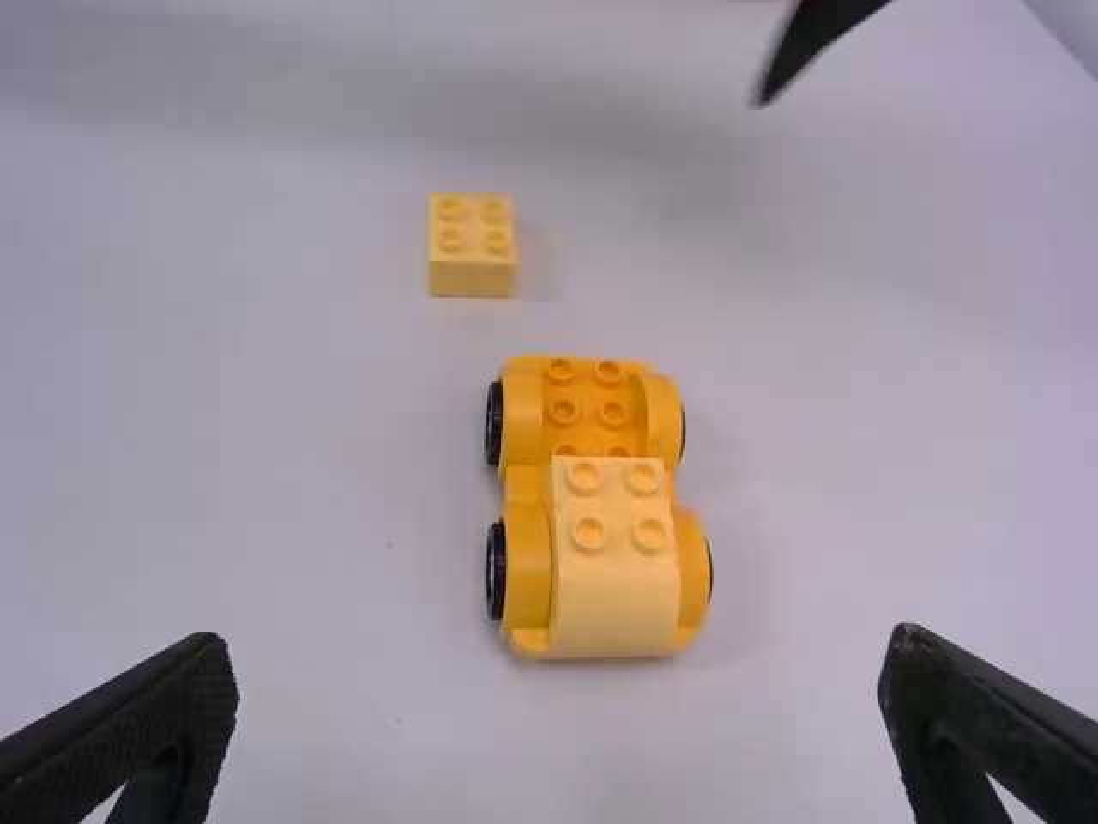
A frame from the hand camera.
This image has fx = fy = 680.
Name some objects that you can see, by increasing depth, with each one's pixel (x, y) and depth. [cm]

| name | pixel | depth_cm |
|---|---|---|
| yellow toy brick | [589, 557] | 16.7 |
| yellow toy brick | [542, 407] | 20.8 |
| yellow toy brick | [472, 246] | 24.5 |

